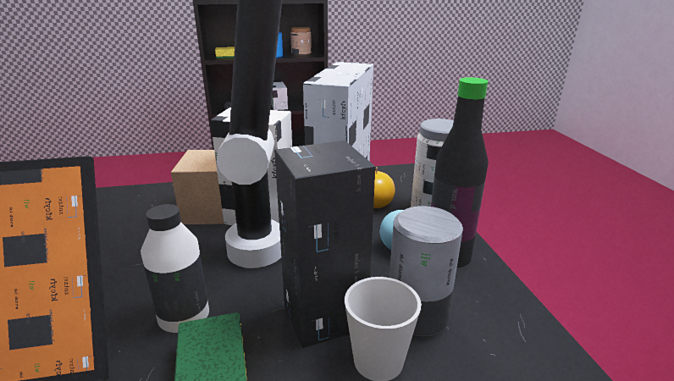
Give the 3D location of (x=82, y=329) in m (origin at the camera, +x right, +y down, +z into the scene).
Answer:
(-0.226, 0.124, 0.381)

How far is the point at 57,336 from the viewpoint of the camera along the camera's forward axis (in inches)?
14.86

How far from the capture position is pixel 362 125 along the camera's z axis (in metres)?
0.682

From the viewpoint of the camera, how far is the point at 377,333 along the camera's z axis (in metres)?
0.358

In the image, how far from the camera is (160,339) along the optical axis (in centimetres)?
44.1

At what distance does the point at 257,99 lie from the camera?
0.464 meters

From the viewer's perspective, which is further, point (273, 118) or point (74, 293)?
point (273, 118)

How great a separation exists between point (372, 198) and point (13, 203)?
0.317 meters

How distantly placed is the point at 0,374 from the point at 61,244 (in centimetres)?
12.0

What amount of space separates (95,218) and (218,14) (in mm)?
1645

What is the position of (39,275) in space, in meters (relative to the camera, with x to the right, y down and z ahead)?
(-0.262, 0.075, 0.378)

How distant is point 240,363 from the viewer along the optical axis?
1.224ft

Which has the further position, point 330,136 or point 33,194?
point 330,136

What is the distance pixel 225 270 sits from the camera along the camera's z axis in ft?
1.783

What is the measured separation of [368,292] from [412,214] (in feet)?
0.287

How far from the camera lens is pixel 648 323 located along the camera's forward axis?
5.558ft

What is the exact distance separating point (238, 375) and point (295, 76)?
5.805ft

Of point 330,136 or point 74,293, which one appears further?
point 330,136

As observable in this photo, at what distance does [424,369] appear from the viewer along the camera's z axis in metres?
0.409

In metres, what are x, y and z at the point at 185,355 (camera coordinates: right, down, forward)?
(-0.134, 0.146, 0.381)

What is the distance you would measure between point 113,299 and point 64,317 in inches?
4.60
